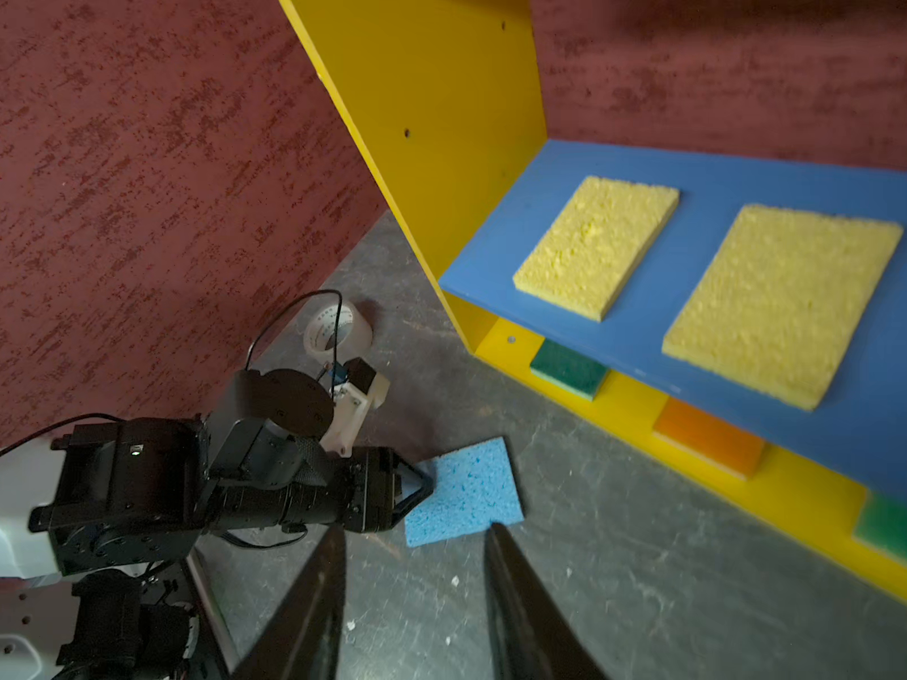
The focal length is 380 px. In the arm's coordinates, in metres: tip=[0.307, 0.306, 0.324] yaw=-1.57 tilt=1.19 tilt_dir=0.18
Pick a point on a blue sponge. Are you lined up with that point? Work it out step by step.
Blue sponge: at (474, 499)
Spot straight below the gripper: (558, 626)
Offset right in the image ≈ -0.056 m
Offset up in the image ≈ 0.099 m
Image right, in the arm's axes = (cos(yaw), sin(yaw)) = (cos(-1.57), sin(-1.57)) = (0.001, -1.000)
Image up, in the arm's axes = (-sin(yaw), cos(yaw)) = (1.000, 0.001)
Move = offset right × image right + offset up × image up = -0.056 × (0.001, -1.000) + 0.099 × (1.000, 0.001) = (0.099, 0.056) m
New position = tip + move = (0.307, 0.306) + (0.099, 0.056) = (0.406, 0.362) m
Length of the move = √(0.099² + 0.056²) = 0.114 m
Lined up (within 0.02 m)? 0.114 ≥ 0.02, so no
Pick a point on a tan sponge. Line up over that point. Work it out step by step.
Tan sponge: at (768, 319)
Spot straight below the gripper: (558, 626)
Offset right in the image ≈ 0.171 m
Offset up in the image ≈ 0.124 m
Image right, in the arm's axes = (cos(yaw), sin(yaw)) = (cos(-1.57), sin(-1.57)) = (0.001, -1.000)
Image up, in the arm's axes = (-sin(yaw), cos(yaw)) = (1.000, 0.001)
Move = offset right × image right + offset up × image up = 0.171 × (0.001, -1.000) + 0.124 × (1.000, 0.001) = (0.124, -0.171) m
New position = tip + move = (0.307, 0.306) + (0.124, -0.171) = (0.431, 0.135) m
Length of the move = √(0.124² + (-0.171)²) = 0.211 m
Lined up already (within 0.02 m)? 0.211 ≥ 0.02, so no
